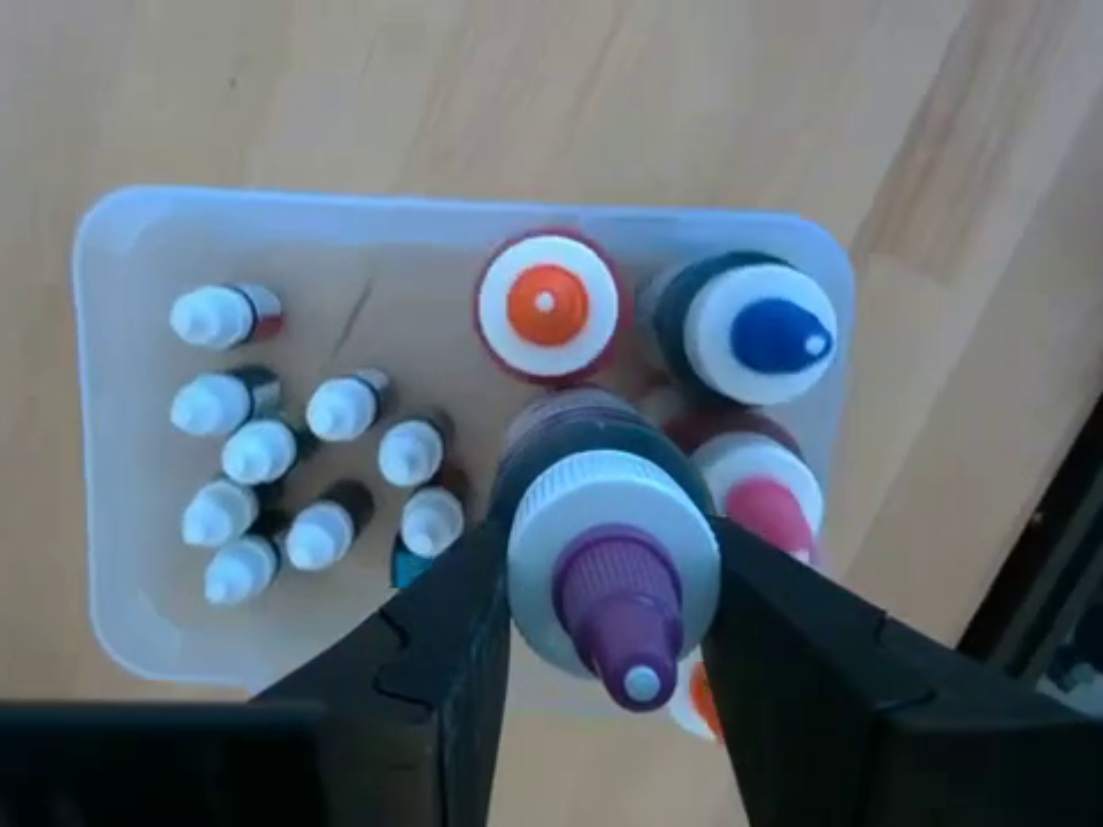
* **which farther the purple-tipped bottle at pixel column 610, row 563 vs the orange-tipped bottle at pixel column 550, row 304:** the orange-tipped bottle
